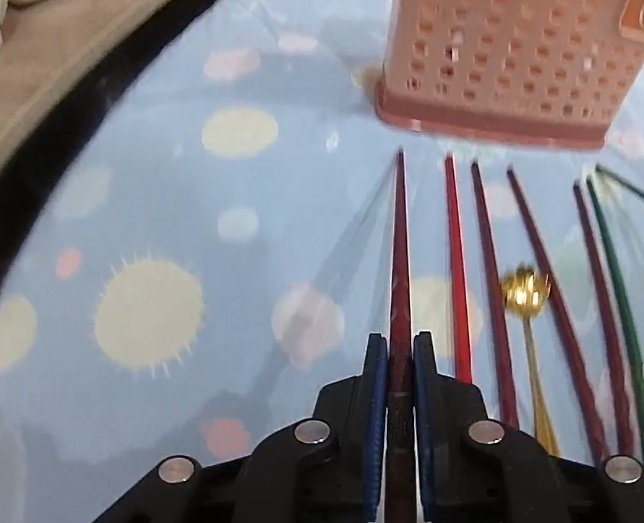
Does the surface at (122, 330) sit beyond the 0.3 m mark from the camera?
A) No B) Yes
A
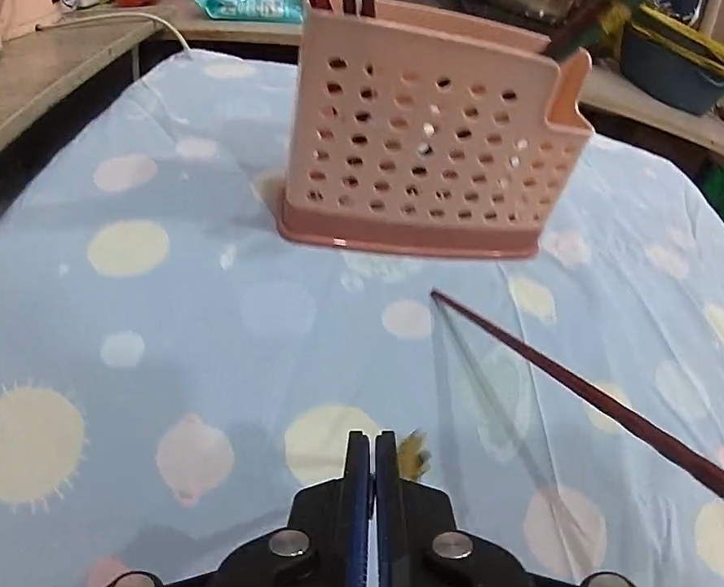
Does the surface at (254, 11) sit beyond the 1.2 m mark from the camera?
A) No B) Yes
A
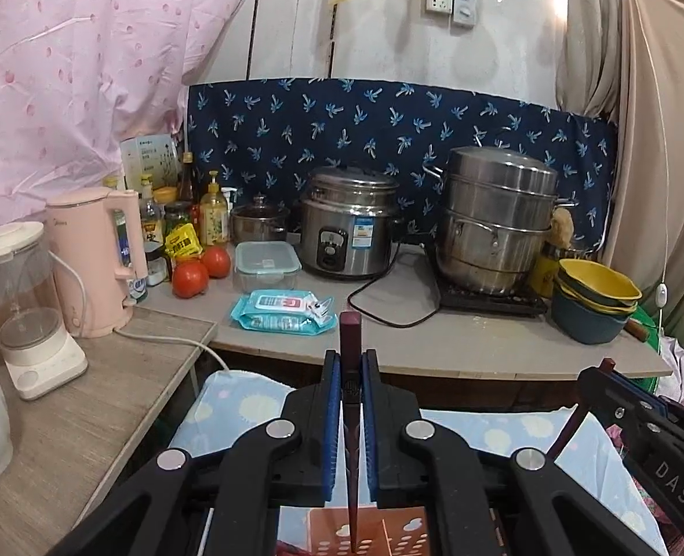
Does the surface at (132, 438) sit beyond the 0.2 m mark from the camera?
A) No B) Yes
B
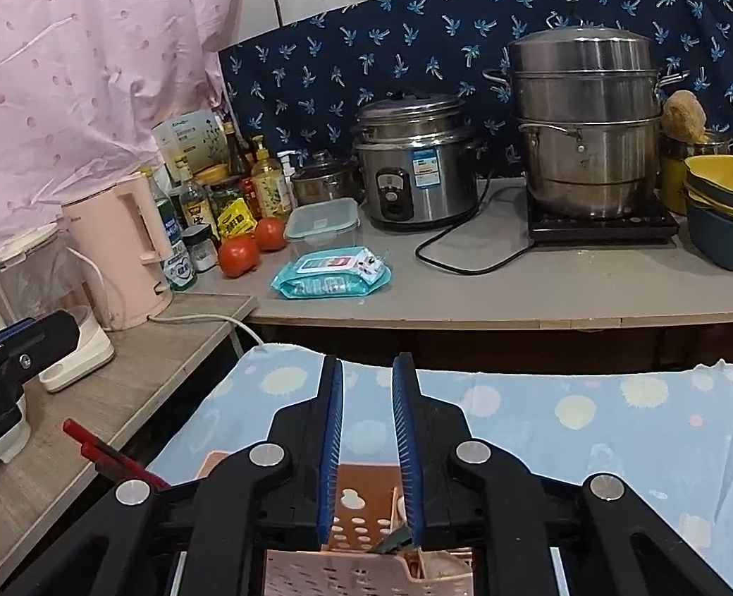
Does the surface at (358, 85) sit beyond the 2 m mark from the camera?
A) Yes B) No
B
